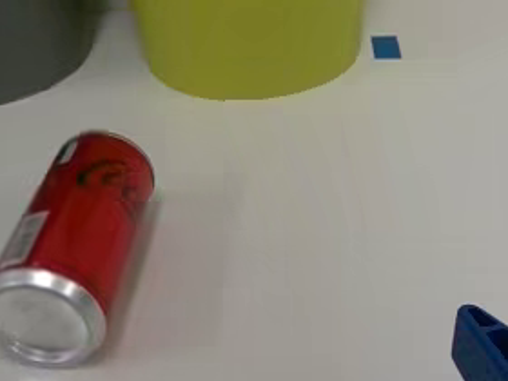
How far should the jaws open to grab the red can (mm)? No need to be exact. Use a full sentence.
In reality, the red can is 52 millimeters wide.
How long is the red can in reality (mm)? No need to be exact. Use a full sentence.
The real-world length of the red can comes to approximately 113 millimeters.
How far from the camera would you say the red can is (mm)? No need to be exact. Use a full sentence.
The image puts the red can at a depth of 278 millimeters.
